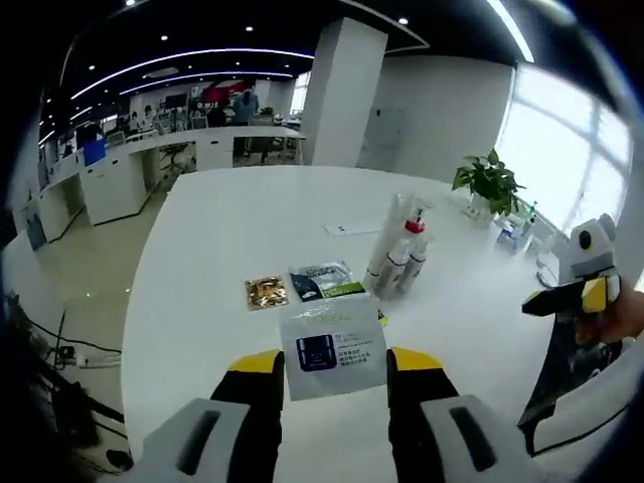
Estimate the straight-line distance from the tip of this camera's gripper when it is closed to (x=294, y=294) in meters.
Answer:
0.216

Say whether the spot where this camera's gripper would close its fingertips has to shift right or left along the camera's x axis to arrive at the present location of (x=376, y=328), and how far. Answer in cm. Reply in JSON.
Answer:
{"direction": "right", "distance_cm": 2.8}

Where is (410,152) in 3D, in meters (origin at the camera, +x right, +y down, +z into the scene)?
(1.123, -1.465, 2.653)

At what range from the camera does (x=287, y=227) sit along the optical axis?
0.483m

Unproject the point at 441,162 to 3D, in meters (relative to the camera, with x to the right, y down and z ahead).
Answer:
(1.407, -1.184, 2.288)

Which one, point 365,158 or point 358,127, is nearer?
point 358,127

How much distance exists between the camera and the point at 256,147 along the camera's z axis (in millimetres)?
2817

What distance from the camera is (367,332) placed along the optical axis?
0.366ft

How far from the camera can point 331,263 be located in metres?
0.409

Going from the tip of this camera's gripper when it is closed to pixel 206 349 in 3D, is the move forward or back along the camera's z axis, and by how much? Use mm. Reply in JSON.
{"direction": "forward", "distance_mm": 98}

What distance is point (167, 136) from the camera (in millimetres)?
1750

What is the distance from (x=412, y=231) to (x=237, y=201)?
46.4cm

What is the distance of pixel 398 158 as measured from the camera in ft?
9.325

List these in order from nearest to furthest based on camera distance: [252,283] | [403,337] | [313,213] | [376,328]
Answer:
[376,328] → [403,337] → [252,283] → [313,213]

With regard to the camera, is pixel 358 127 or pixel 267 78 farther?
pixel 267 78

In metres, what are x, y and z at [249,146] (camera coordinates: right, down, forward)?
(-1.256, -1.647, 2.762)

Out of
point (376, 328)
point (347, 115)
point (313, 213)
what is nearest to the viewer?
point (376, 328)

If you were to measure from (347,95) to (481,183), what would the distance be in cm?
211.2

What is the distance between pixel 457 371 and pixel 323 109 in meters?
2.678

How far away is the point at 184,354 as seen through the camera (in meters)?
0.205

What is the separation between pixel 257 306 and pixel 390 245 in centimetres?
22.3

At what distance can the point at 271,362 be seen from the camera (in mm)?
89

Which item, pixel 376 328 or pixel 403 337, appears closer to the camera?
pixel 376 328

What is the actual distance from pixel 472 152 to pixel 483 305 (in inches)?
94.06

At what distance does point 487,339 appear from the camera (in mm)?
309

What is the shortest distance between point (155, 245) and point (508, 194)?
1304mm

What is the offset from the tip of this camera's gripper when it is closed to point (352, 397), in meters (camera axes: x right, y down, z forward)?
(0.028, 0.124, 0.092)
